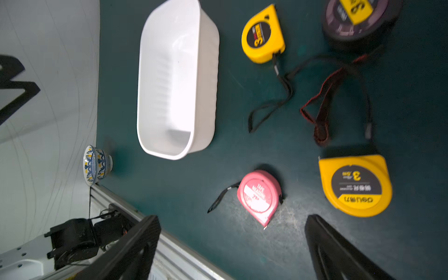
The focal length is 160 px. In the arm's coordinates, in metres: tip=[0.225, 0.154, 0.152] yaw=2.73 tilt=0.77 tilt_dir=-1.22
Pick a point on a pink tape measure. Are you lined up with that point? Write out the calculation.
Pink tape measure: at (259, 194)
Where the gripper would land if lowered straight down: (288, 183)
Offset right in the picture ≈ -0.031 m
Offset up in the picture ≈ -0.015 m
Picture right, in the arm's axes = (cos(yaw), sin(yaw)) = (cos(2.73), sin(2.73)) = (-0.916, 0.400)
Picture up, in the arm's axes = (-sin(yaw), cos(yaw)) = (-0.400, -0.916)
Move = offset right · picture right + offset up · picture up = -0.031 · (-0.916, 0.400) + (-0.015) · (-0.400, -0.916) = (0.034, 0.001) m
New position = tip + move = (0.225, 0.154) + (0.034, 0.001) = (0.259, 0.155) m
Distance to move = √(0.034² + 0.001²) = 0.034 m
Lined up (within 0.02 m)? 0.034 ≥ 0.02, so no
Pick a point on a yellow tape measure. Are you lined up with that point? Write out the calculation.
Yellow tape measure: at (357, 185)
Where the gripper would land if lowered straight down: (288, 183)
Offset right in the picture ≈ 0.072 m
Offset up in the picture ≈ 0.011 m
Picture right, in the arm's axes = (cos(yaw), sin(yaw)) = (cos(2.73), sin(2.73)) = (-0.916, 0.400)
Picture up, in the arm's axes = (-sin(yaw), cos(yaw)) = (-0.400, -0.916)
Move = offset right · picture right + offset up · picture up = 0.072 · (-0.916, 0.400) + 0.011 · (-0.400, -0.916) = (-0.070, 0.019) m
New position = tip + move = (0.225, 0.154) + (-0.070, 0.019) = (0.155, 0.173) m
Distance to move = √((-0.070)² + 0.019²) = 0.073 m
Lined up (within 0.02 m)? 0.073 ≥ 0.02, so no
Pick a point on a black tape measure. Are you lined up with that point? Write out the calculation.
Black tape measure: at (357, 21)
Where the gripper would land if lowered straight down: (288, 183)
Offset right in the picture ≈ 0.076 m
Offset up in the picture ≈ 0.158 m
Picture right, in the arm's axes = (cos(yaw), sin(yaw)) = (cos(2.73), sin(2.73)) = (-0.916, 0.400)
Picture up, in the arm's axes = (-sin(yaw), cos(yaw)) = (-0.400, -0.916)
Move = offset right · picture right + offset up · picture up = 0.076 · (-0.916, 0.400) + 0.158 · (-0.400, -0.916) = (-0.133, -0.114) m
New position = tip + move = (0.225, 0.154) + (-0.133, -0.114) = (0.092, 0.040) m
Distance to move = √((-0.133)² + (-0.114)²) = 0.175 m
Lined up (within 0.02 m)? 0.175 ≥ 0.02, so no
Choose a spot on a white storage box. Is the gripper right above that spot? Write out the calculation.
White storage box: at (179, 41)
Where the gripper would land if lowered straight down: (288, 183)
Offset right in the picture ≈ -0.226 m
Offset up in the picture ≈ 0.265 m
Picture right, in the arm's axes = (cos(yaw), sin(yaw)) = (cos(2.73), sin(2.73)) = (-0.916, 0.400)
Picture up, in the arm's axes = (-sin(yaw), cos(yaw)) = (-0.400, -0.916)
Move = offset right · picture right + offset up · picture up = -0.226 · (-0.916, 0.400) + 0.265 · (-0.400, -0.916) = (0.101, -0.333) m
New position = tip + move = (0.225, 0.154) + (0.101, -0.333) = (0.326, -0.179) m
Distance to move = √(0.101² + (-0.333)²) = 0.348 m
Lined up (within 0.02 m)? 0.348 ≥ 0.02, so no
